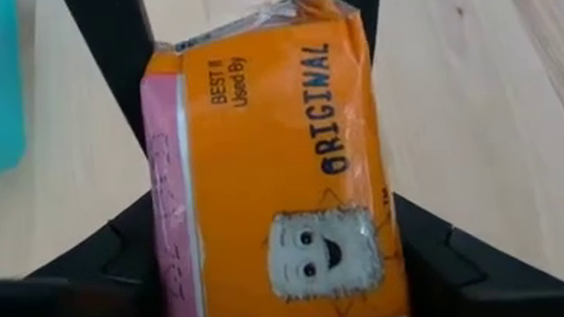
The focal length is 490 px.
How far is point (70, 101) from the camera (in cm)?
35.7
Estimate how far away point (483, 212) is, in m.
0.255
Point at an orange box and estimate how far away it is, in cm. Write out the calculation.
Location: (278, 239)
Edge pixels: (154, 200), (384, 176)
Apparent size = √((384 - 154)² + (200 - 176)²) = 231 px
True size ≈ 3.1 cm
Depth = focal length × true size / apparent size = 490 × 3.1 / 231 = 6.6 cm
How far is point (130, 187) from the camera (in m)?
0.317
